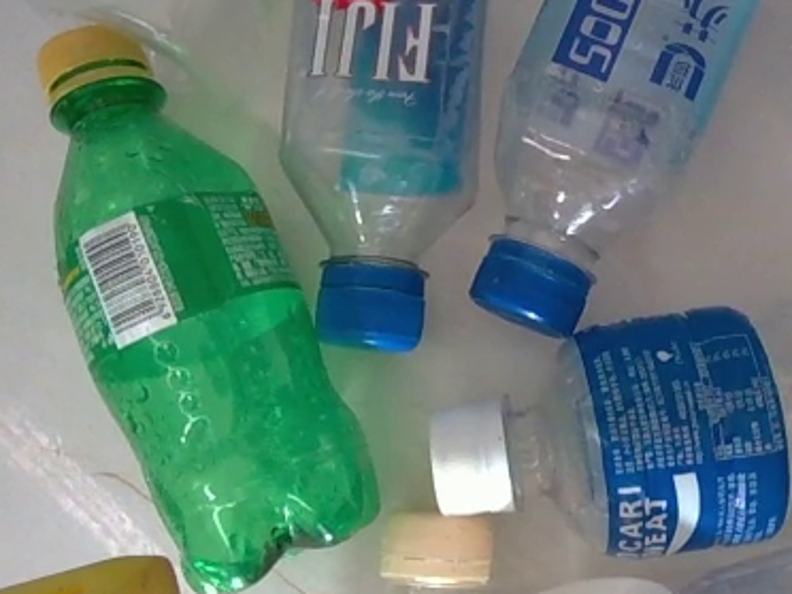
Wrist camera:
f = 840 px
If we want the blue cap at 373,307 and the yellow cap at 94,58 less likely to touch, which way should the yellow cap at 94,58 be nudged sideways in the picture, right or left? left
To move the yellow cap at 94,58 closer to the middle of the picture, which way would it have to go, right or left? right
